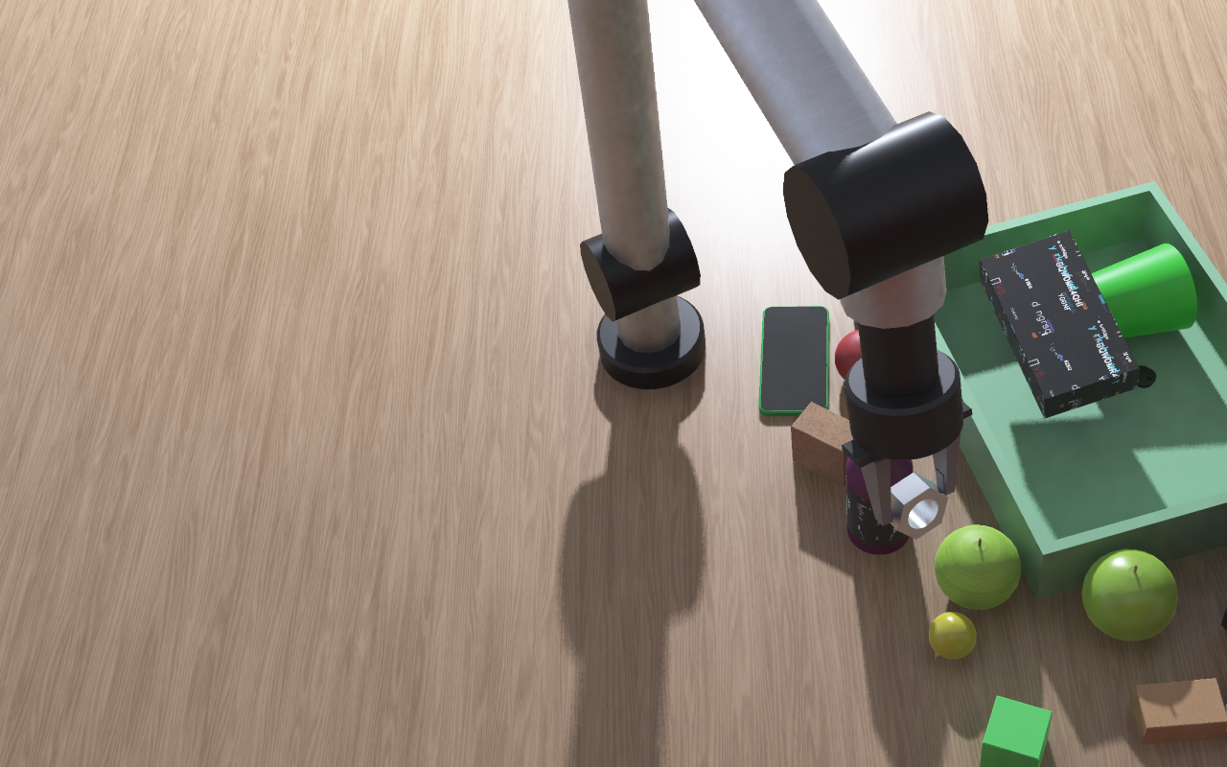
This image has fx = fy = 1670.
What's the cup at [1149, 292]'s width?
A) 0.04 meters
B) 0.09 meters
B) 0.09 meters
